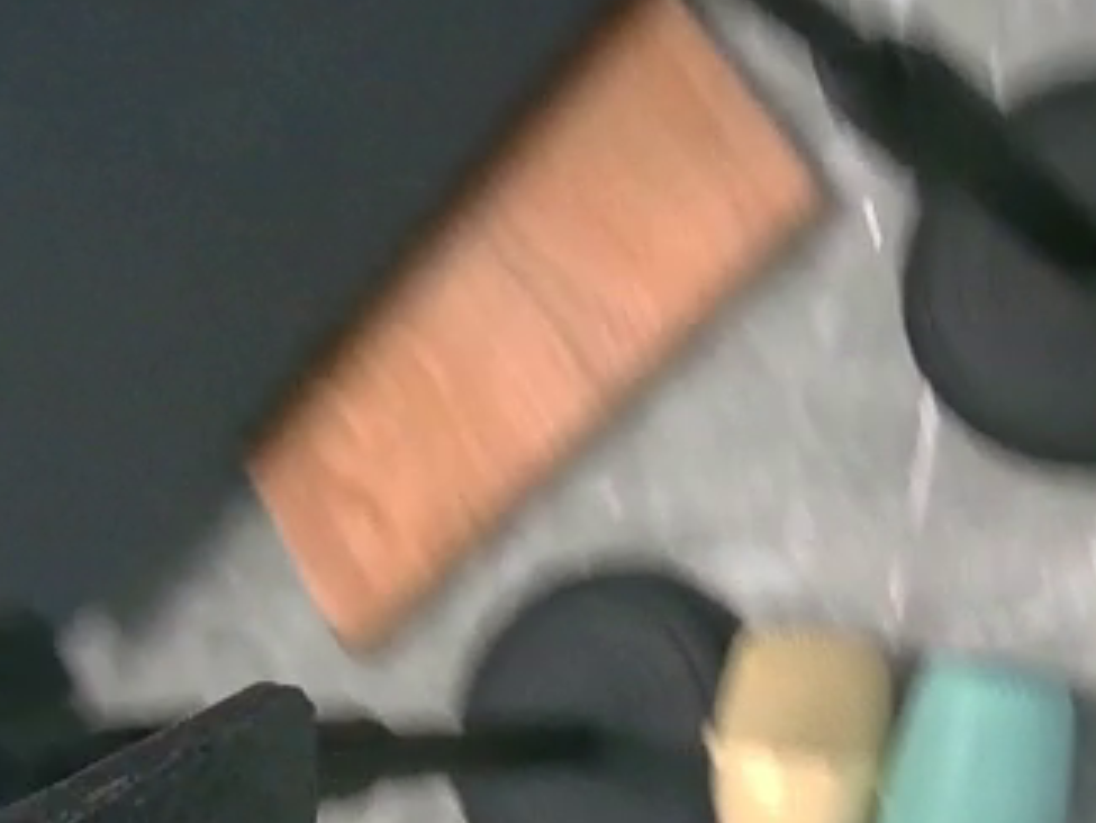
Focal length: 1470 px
<question>If the image were mirrored left to right before planning, on which side, right or left, would the mint-green microphone appear?</question>
<answer>left</answer>
<question>Would a small pan to the left move the mint-green microphone closer to the edge of the picture?</question>
<answer>yes</answer>
